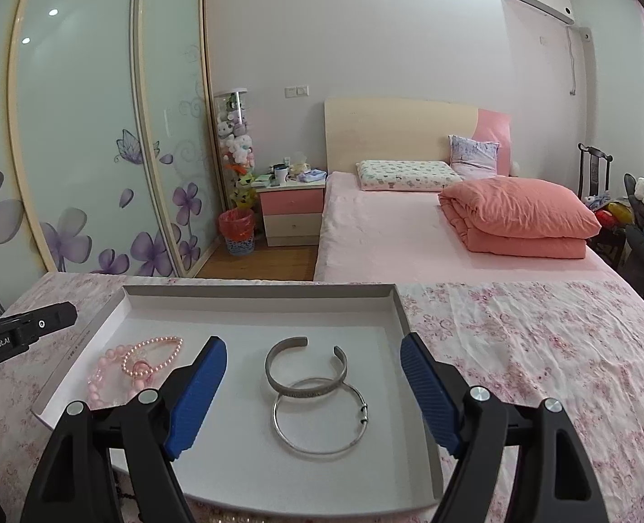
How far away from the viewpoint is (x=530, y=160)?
1.843 metres

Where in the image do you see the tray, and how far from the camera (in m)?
(261, 291), 0.283 m

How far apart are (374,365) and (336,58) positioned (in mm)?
2125

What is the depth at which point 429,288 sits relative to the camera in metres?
0.316

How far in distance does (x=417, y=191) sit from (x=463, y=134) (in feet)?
2.470

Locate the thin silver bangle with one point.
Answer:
[319,418]

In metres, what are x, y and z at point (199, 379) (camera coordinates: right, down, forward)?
(-0.040, 0.039, 0.080)

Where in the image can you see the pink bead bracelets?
(134, 365)

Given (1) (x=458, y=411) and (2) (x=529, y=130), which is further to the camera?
(2) (x=529, y=130)

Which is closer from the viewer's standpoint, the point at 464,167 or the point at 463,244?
the point at 463,244

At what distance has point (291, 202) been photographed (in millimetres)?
1866

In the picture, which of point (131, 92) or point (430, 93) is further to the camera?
point (430, 93)

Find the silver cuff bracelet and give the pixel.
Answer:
[306, 365]

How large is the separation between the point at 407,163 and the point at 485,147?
659mm

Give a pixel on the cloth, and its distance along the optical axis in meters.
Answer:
[542, 334], 0.227 meters

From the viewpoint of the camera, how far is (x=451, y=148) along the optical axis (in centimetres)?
176.5

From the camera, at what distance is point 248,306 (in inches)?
11.27

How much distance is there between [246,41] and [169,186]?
4.225 feet

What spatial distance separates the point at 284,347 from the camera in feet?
0.791

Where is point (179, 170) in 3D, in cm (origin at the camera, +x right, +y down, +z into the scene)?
(-89.9, -58.0, 154.4)

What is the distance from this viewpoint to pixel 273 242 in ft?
6.650

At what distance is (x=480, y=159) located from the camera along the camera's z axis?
5.631 feet
